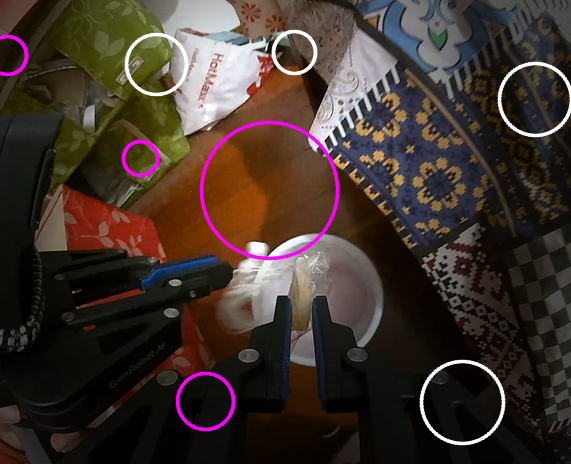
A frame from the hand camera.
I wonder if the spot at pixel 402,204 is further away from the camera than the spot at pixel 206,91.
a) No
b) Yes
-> a) No
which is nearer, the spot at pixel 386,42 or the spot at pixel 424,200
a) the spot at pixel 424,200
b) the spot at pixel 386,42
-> b) the spot at pixel 386,42
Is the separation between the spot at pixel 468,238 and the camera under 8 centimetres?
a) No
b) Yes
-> a) No
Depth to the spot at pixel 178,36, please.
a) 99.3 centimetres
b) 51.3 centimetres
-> b) 51.3 centimetres
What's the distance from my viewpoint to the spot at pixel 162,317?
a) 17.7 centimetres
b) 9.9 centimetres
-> b) 9.9 centimetres
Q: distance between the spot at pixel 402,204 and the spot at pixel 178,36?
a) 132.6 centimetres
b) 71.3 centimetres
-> b) 71.3 centimetres
